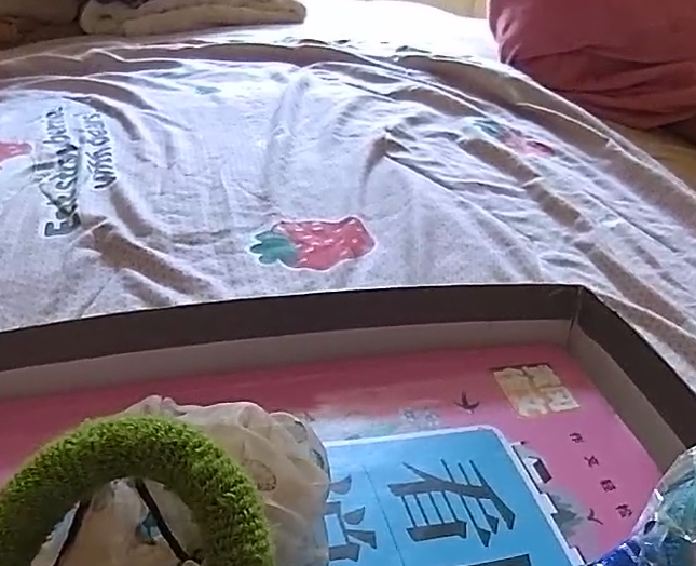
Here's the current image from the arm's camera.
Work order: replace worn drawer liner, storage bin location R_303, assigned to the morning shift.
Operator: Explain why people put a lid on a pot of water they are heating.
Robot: A lid traps heat and steam, so the water boils sooner.
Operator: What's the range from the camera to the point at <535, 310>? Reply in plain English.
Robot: Roughly 30.2 cm from the viewpoint.
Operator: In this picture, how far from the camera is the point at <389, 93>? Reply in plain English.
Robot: It's 63.5 cm away.
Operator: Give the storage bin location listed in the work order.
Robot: R_303
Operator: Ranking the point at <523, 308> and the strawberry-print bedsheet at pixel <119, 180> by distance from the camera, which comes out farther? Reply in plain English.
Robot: It's the strawberry-print bedsheet at pixel <119, 180>.
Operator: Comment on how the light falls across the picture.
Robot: Bright at the top, dimmer in front
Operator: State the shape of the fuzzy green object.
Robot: It is curved like a ring.
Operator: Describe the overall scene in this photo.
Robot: An open box with dark outer edges sits on a bed covered with a pale, wrinkled, fruit-patterned sheet. Inside the box are a pink and blue printed item with Chinese characters, a fuzzy green ring and some bunched cream fabric. A reddish cushion or bundle of cloth lies at the top right.
